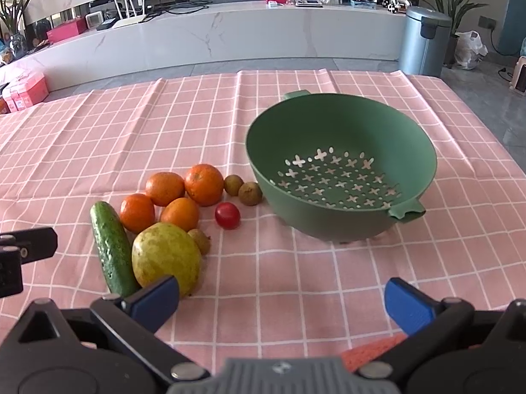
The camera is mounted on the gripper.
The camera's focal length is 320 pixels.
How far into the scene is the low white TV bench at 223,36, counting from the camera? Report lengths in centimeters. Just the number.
157.8

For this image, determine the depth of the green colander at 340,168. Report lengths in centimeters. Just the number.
40.9

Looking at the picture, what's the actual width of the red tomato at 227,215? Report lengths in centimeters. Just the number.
2.9

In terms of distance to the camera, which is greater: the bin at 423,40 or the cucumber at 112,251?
bin

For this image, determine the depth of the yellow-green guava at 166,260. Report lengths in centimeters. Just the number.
24.9

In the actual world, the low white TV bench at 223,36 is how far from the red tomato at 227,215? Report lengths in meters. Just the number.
1.591

